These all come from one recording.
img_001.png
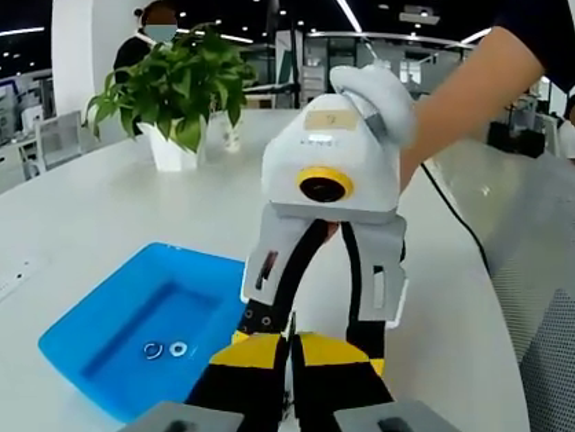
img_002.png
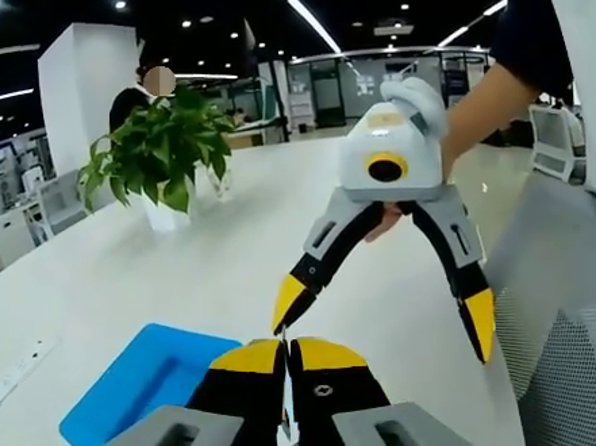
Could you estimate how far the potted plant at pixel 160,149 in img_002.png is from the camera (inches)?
19 in or so.

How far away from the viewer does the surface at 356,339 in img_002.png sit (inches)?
11 in.

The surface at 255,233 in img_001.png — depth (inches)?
It's 16 in away.

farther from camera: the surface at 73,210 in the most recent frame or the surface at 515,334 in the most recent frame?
the surface at 73,210 in the most recent frame

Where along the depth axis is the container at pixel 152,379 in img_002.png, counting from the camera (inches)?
10 in or so.

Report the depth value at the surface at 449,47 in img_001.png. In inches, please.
The camera is 179 in from the surface at 449,47 in img_001.png.

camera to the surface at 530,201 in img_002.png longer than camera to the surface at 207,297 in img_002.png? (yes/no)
no

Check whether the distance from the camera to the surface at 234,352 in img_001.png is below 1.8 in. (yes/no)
no

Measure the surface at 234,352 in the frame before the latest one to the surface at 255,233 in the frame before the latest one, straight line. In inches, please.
That's roughly 12 in.

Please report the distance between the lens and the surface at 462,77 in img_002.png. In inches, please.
About 190 in.

